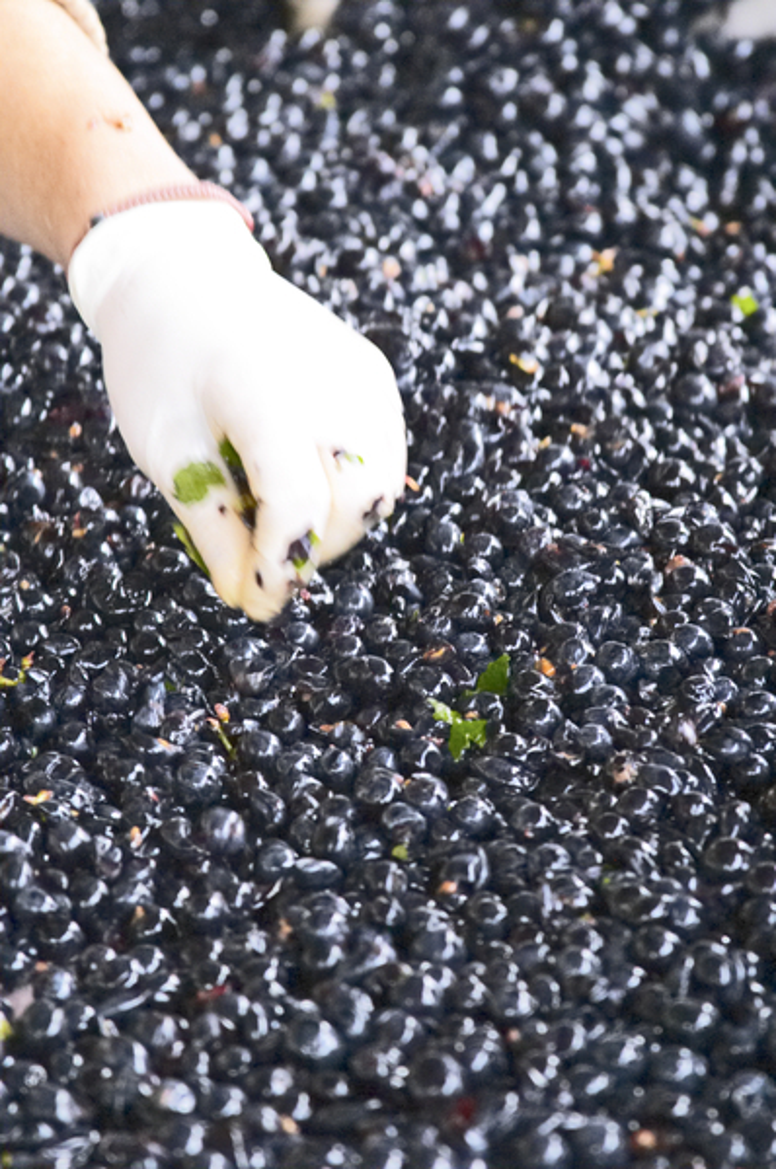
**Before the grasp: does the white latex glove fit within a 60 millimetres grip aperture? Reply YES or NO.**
NO

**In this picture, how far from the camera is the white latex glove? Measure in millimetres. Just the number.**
587

